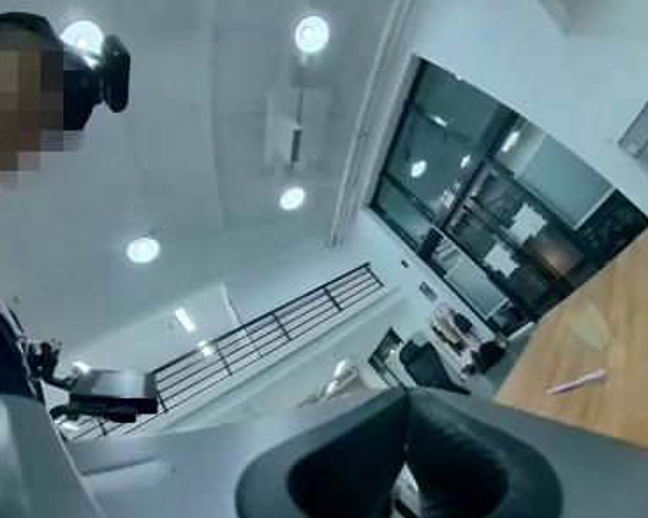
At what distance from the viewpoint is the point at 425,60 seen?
3.460 m

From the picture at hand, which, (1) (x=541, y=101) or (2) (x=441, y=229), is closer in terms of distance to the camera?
(1) (x=541, y=101)

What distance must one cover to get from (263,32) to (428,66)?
8.354 feet

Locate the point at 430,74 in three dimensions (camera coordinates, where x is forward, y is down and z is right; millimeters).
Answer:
(3501, -2958, 1488)

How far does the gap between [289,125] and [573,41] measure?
144.46 inches

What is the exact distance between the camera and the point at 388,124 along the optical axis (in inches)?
166.38

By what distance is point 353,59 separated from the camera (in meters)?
3.938

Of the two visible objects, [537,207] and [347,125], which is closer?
[537,207]

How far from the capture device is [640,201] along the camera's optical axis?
4.744 feet

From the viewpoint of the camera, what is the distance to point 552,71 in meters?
1.819

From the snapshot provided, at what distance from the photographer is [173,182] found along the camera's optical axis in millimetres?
4497

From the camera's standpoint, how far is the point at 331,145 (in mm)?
5064

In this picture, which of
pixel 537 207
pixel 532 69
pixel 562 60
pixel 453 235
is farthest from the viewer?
pixel 453 235

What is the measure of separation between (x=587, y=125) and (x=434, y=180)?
2613 millimetres

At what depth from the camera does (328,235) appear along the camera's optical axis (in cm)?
652.3

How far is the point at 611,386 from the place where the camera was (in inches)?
9.51

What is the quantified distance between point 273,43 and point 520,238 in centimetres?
471.4

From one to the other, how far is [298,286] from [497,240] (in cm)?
387.6

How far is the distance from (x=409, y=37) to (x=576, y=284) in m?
4.428

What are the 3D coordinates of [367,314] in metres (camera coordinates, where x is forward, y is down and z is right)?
(5.070, 1.074, 0.798)

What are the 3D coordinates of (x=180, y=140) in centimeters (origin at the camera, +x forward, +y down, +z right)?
(406.2, -180.4, -233.0)

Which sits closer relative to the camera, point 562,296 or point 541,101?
point 541,101

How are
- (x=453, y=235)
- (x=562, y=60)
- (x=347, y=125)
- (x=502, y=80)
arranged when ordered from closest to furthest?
(x=562, y=60)
(x=502, y=80)
(x=453, y=235)
(x=347, y=125)
